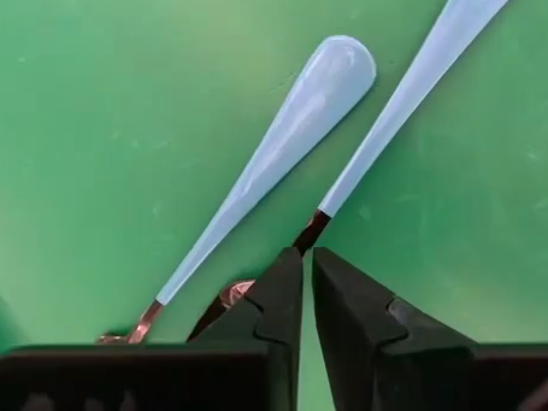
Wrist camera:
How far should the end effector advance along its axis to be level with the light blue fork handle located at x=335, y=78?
0.8cm
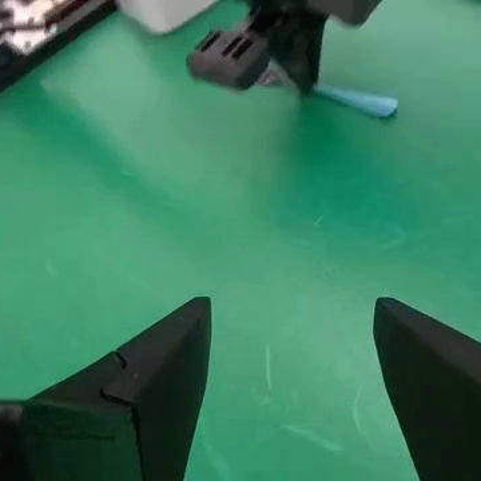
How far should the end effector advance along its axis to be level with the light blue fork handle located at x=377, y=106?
28.0cm
